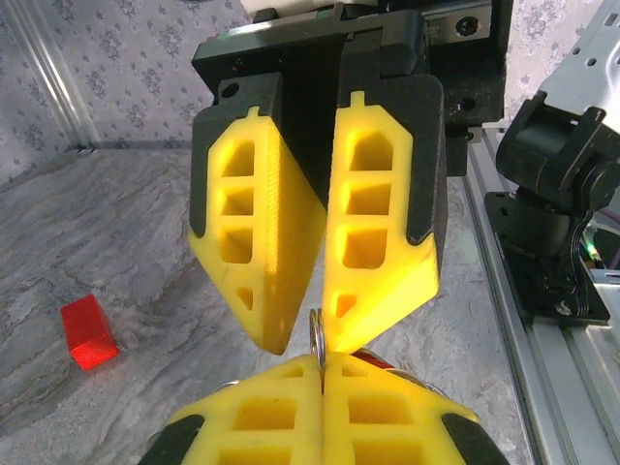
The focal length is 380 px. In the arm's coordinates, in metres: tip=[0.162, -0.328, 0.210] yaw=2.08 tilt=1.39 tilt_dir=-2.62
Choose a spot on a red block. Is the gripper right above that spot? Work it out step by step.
Red block: pixel (91, 343)
Going straight down, the gripper lands: below the picture
Offset right in the picture ≈ -0.206 m
Offset up in the picture ≈ 0.146 m
Picture right, in the arm's axes = (cos(yaw), sin(yaw)) = (cos(2.08), sin(2.08)) = (-0.487, 0.873)
Picture up, in the arm's axes = (-sin(yaw), cos(yaw)) = (-0.873, -0.487)
Move = offset right * picture right + offset up * picture up = -0.206 * (-0.487, 0.873) + 0.146 * (-0.873, -0.487) = (-0.027, -0.251) m
Goal = tip + move = (0.162, -0.328) + (-0.027, -0.251) = (0.135, -0.579) m
Distance to move = sqrt((-0.027)^2 + (-0.251)^2) = 0.252 m
Lined up (within 0.02 m)? 0.252 >= 0.02, so no
